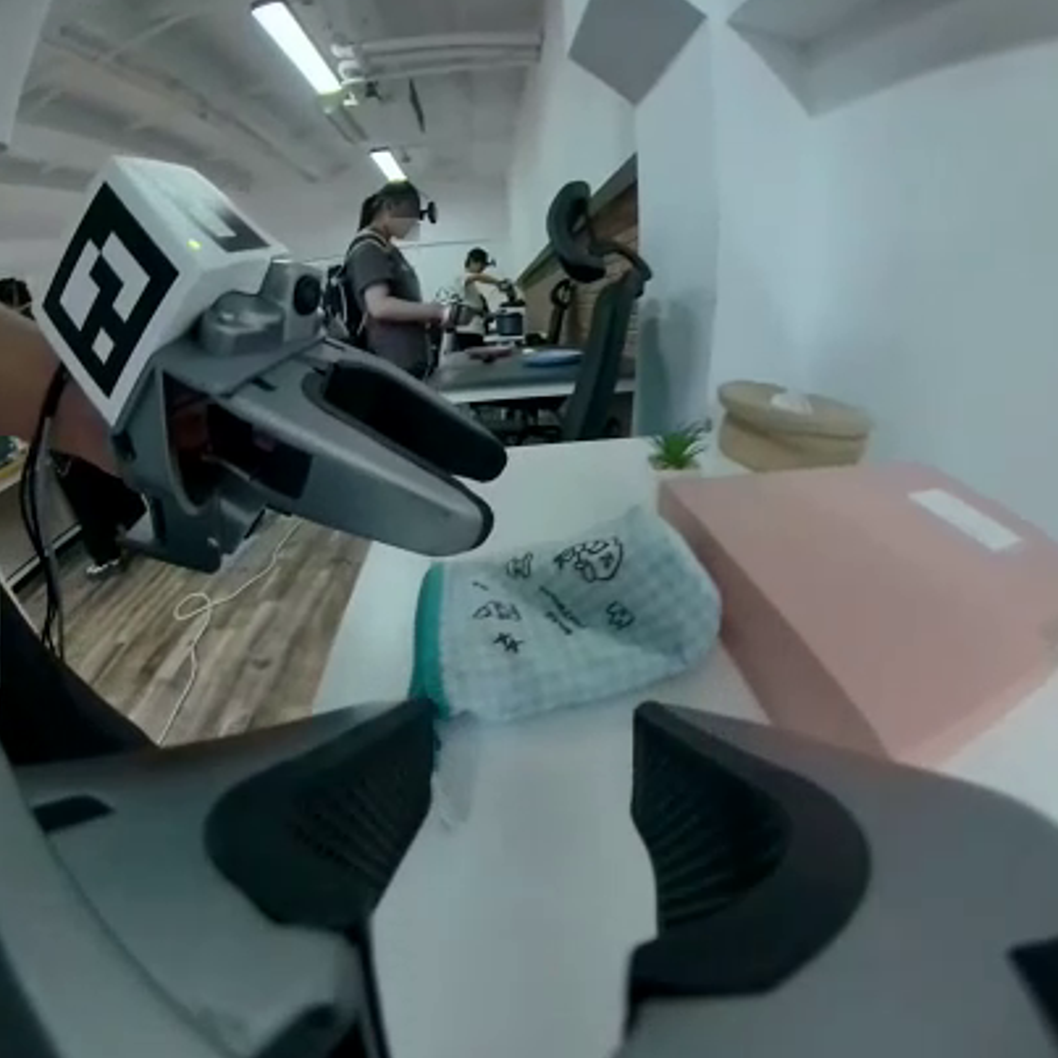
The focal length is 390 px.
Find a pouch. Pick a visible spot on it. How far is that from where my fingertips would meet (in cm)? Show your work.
Where the fingertips would meet: at (513, 700), depth ≈ 10.7 cm
Pouch: at (568, 613), depth ≈ 24.2 cm
Ahead = object depth - fingertip depth = 24.2 - 10.7 = 13.5 cm
Right of the fingertips ≈ 2.6 cm
Down from the fingertips ≈ 0.9 cm
Distance = √(ahead² + right² + down²) = √(13.5² + 2.6² + 0.9²) = 13.8 cm
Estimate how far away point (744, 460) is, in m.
0.485
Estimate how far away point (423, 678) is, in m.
0.197
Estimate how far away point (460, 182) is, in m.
3.934
